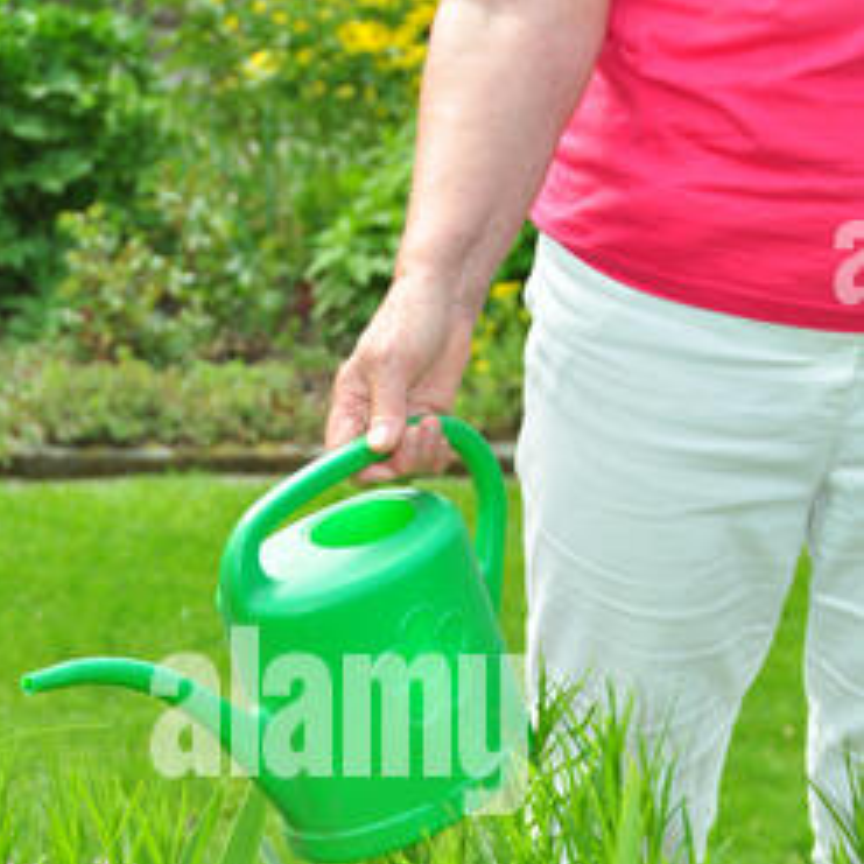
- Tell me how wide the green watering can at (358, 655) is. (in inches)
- 12.1 inches
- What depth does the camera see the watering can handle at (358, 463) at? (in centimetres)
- 200.8 centimetres
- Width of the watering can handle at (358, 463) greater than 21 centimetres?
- no
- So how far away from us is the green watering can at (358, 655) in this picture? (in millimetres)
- 1971 millimetres
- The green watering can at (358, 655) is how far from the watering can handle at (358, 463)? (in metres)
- 0.127 metres
